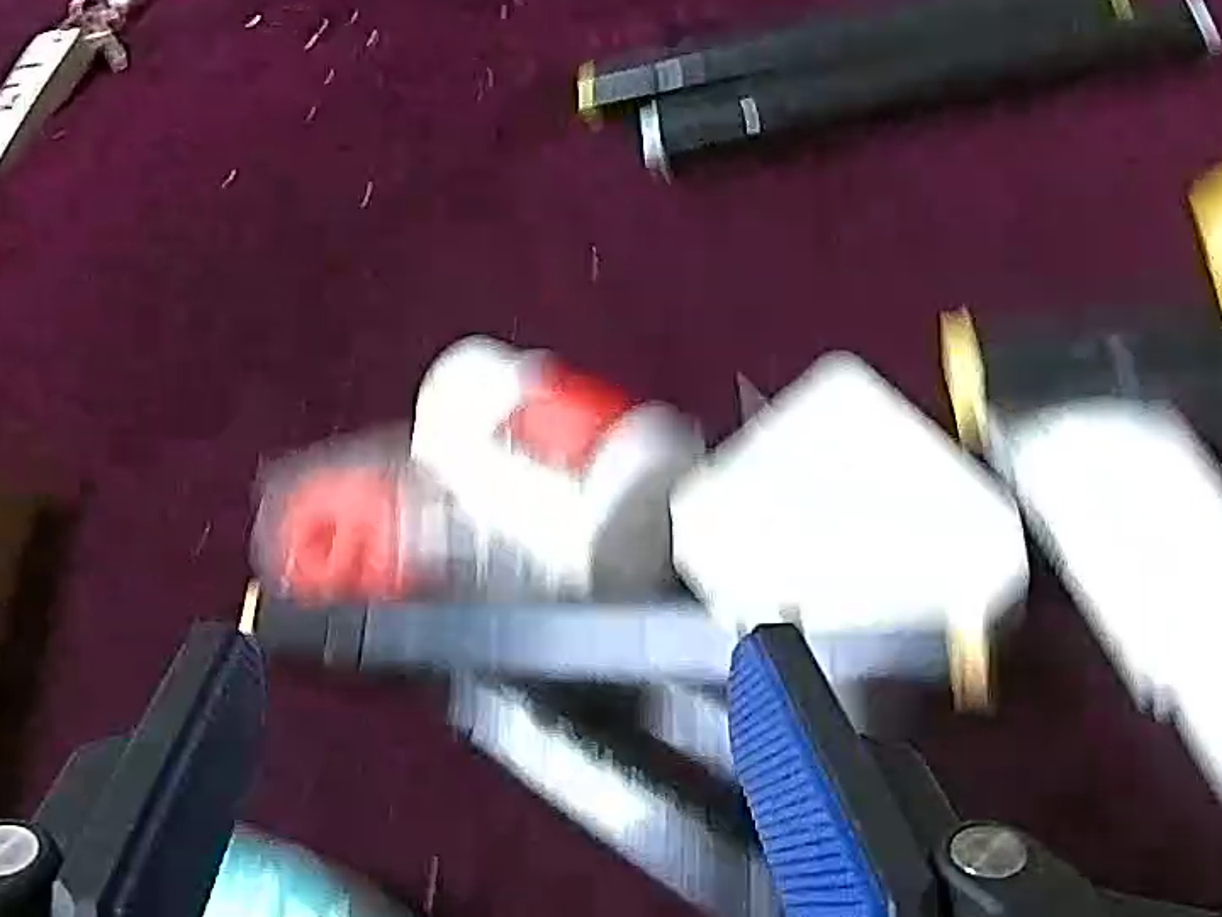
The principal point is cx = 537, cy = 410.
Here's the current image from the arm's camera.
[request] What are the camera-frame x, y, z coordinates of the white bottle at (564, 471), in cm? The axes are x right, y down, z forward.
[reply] (1.3, 1.5, 18.4)
